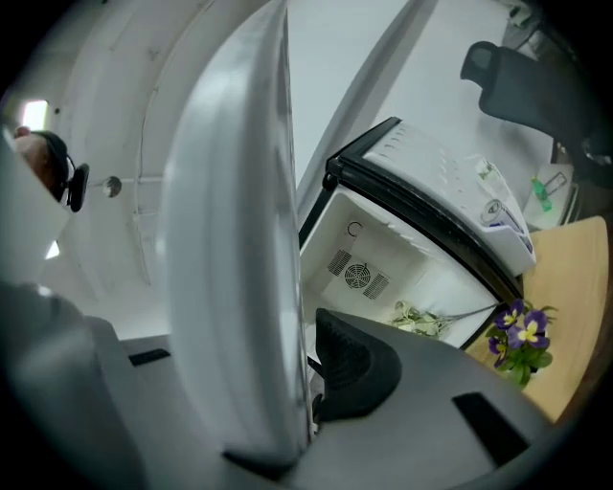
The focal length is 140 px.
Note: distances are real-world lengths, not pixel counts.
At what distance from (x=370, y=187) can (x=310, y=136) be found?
67.1 cm

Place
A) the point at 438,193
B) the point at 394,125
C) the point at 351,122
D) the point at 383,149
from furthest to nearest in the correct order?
1. the point at 351,122
2. the point at 394,125
3. the point at 383,149
4. the point at 438,193

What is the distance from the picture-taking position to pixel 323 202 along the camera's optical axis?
265 millimetres

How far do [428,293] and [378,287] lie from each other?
0.177 meters

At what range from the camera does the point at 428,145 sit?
28.7 centimetres

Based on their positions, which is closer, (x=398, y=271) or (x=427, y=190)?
(x=427, y=190)

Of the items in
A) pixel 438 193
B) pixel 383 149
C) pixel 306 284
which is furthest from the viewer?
pixel 306 284

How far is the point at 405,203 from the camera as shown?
186 millimetres

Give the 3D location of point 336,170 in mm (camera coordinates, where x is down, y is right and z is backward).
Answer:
(-114, 47, -215)

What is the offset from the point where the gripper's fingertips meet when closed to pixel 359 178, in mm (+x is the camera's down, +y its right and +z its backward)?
(-151, 87, -98)

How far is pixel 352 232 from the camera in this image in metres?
0.453

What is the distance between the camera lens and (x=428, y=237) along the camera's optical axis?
0.205m

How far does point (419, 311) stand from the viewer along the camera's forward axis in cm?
34.3

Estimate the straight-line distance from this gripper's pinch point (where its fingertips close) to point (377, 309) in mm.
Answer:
474

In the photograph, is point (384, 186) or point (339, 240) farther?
point (339, 240)

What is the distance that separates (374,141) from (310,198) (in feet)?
2.114

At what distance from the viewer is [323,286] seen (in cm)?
51.5

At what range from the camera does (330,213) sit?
10.89 inches

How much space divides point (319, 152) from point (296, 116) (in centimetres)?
26.6

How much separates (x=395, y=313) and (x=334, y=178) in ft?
1.231

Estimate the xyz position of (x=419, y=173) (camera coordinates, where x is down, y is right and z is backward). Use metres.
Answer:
(-0.121, 0.196, -0.203)

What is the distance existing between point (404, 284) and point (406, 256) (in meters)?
0.096

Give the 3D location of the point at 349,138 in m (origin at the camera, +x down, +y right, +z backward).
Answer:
(-0.592, 0.237, -0.703)

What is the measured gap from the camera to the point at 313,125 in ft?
2.126

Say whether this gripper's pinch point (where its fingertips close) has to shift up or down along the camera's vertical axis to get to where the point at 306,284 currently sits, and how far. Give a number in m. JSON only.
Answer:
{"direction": "down", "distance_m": 0.107}

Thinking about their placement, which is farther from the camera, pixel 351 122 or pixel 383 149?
pixel 351 122
